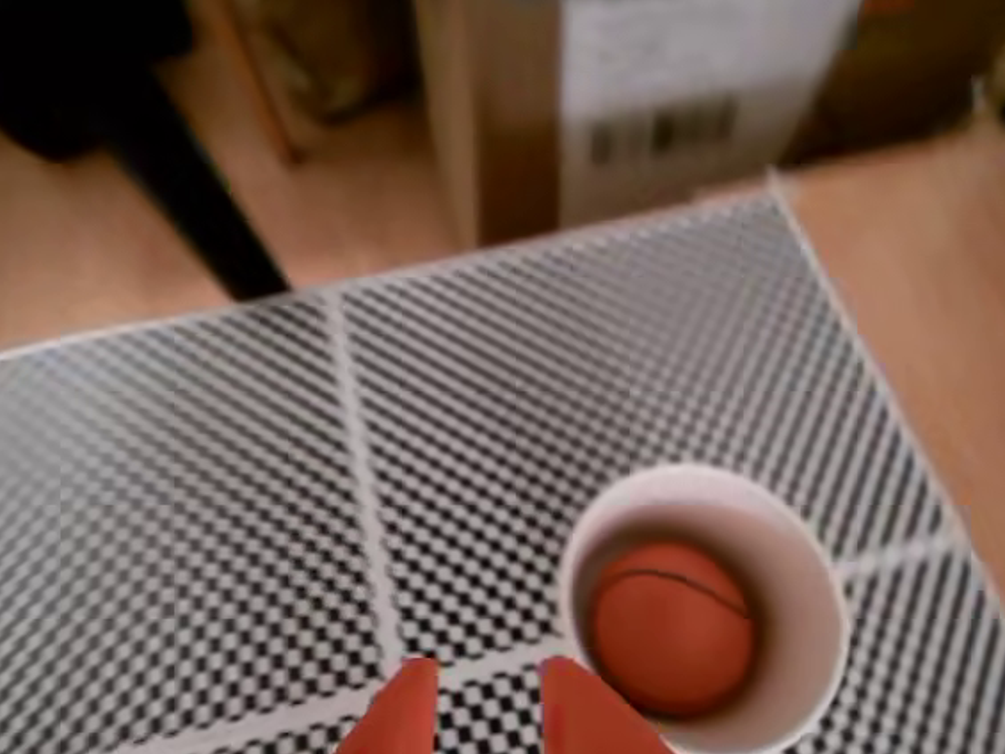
1. what move in the camera's directions, left/right, up/down and forward/back, gets the ball near [671, 633] to where the barcode near [683, 127] is?
(A) 80 mm left; 288 mm up; 273 mm forward (B) 80 mm left; 288 mm down; 273 mm forward (C) 80 mm right; 288 mm up; 273 mm forward (D) 80 mm right; 288 mm down; 273 mm forward
(C)
2. In the displayed image, does the barcode lie down or up relative to the cup?
(A) up (B) down
(A)
3. in terms of distance from the camera, is the cup farther or closer than the barcode?
(A) farther (B) closer
(B)
4. If we moved the cup instead of the camera, which way sideways would it need to go to be horizontally centred in the photo?
(A) left (B) right
(A)
